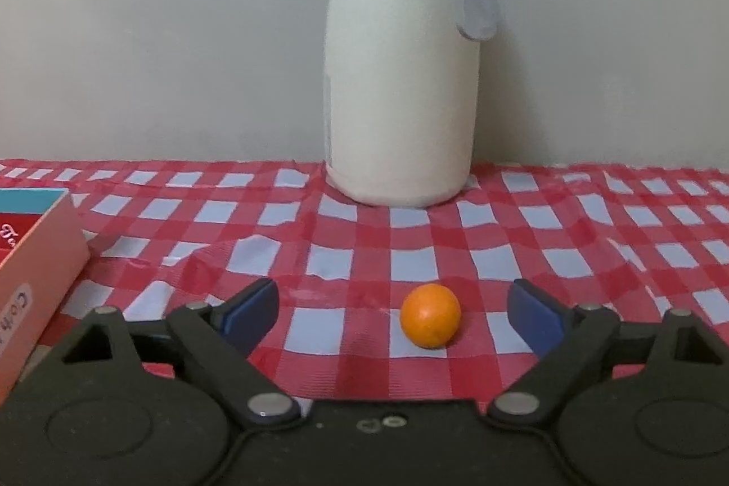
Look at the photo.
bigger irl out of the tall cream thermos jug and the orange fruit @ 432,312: the tall cream thermos jug
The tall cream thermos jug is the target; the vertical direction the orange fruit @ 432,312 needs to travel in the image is up.
